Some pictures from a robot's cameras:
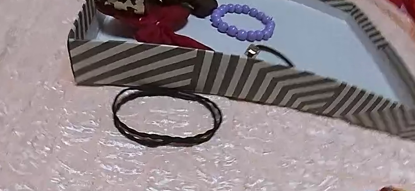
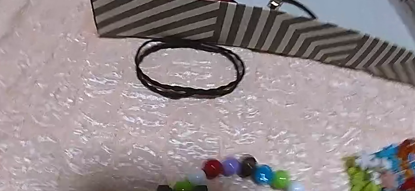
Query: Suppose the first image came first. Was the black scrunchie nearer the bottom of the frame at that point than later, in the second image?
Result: Yes.
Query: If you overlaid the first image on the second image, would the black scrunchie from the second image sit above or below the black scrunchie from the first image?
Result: Above.
